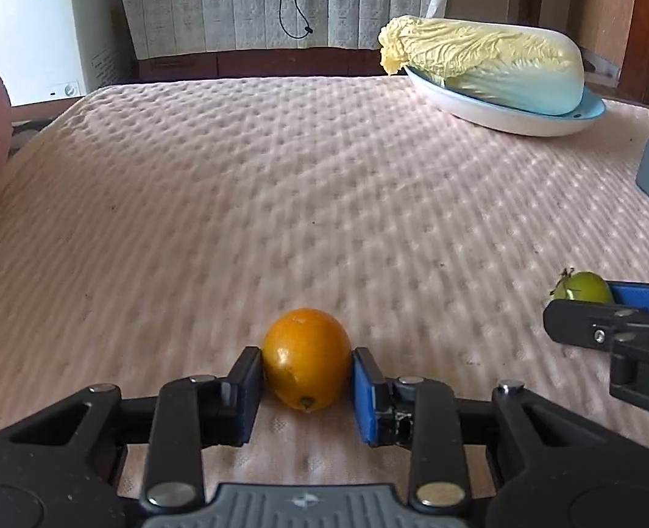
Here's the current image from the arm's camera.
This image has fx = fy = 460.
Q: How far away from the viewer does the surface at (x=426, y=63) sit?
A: 38 centimetres
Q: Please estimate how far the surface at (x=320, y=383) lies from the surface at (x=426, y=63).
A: 34 centimetres
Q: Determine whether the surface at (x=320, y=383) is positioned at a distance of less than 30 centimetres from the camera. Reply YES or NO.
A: YES
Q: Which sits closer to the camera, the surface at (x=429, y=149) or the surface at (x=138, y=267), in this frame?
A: the surface at (x=138, y=267)
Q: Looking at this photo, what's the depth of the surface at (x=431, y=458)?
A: 7 centimetres
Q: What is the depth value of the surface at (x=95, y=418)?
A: 8 centimetres
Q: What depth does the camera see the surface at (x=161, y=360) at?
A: 17 centimetres
